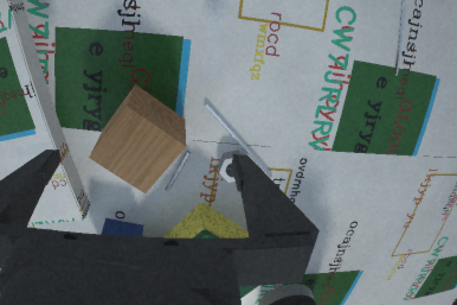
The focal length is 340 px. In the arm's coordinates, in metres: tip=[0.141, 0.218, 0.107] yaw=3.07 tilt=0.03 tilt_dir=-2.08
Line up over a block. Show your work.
Block: pixel (140, 140)
Spot straight below the gripper: (146, 146)
Error right in the picture: about -0.004 m
Error up in the picture: about 0.004 m
Picture right, in the arm's axes = (cos(yaw), sin(yaw)) = (cos(3.07), sin(3.07)) = (-0.997, 0.072)
Picture up, in the arm's axes = (-sin(yaw), cos(yaw)) = (-0.072, -0.997)
Move = error right * picture right + error up * picture up = -0.004 * (-0.997, 0.072) + 0.004 * (-0.072, -0.997) = (0.004, -0.004) m
New position = tip + move = (0.141, 0.218) + (0.004, -0.004) = (0.145, 0.214) m
Length of the move = sqrt(0.004^2 + (-0.004)^2) = 0.006 m
Lined up already (within 0.02 m)? 0.006 < 0.02, so yes
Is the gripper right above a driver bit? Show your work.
Driver bit: pixel (178, 170)
Spot straight below the gripper: (146, 146)
Error right in the picture: about 0.018 m
Error up in the picture: about -0.038 m
Picture right, in the arm's axes = (cos(yaw), sin(yaw)) = (cos(3.07), sin(3.07)) = (-0.997, 0.072)
Picture up, in the arm's axes = (-sin(yaw), cos(yaw)) = (-0.072, -0.997)
Move = error right * picture right + error up * picture up = 0.018 * (-0.997, 0.072) + (-0.038) * (-0.072, -0.997) = (-0.015, 0.039) m
New position = tip + move = (0.141, 0.218) + (-0.015, 0.039) = (0.126, 0.257) m
Length of the move = sqrt((-0.015)^2 + 0.039^2) = 0.042 m
Lined up (within 0.02 m)? 0.042 >= 0.02, so no
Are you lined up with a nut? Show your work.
Nut: pixel (224, 163)
Spot straight below the gripper: (146, 146)
Error right in the picture: about 0.050 m
Error up in the picture: about -0.028 m
Picture right, in the arm's axes = (cos(yaw), sin(yaw)) = (cos(3.07), sin(3.07)) = (-0.997, 0.072)
Picture up, in the arm's axes = (-sin(yaw), cos(yaw)) = (-0.072, -0.997)
Move = error right * picture right + error up * picture up = 0.050 * (-0.997, 0.072) + (-0.028) * (-0.072, -0.997) = (-0.048, 0.032) m
New position = tip + move = (0.141, 0.218) + (-0.048, 0.032) = (0.093, 0.250) m
Length of the move = sqrt((-0.048)^2 + 0.032^2) = 0.058 m
Lined up (within 0.02 m)? 0.058 >= 0.02, so no
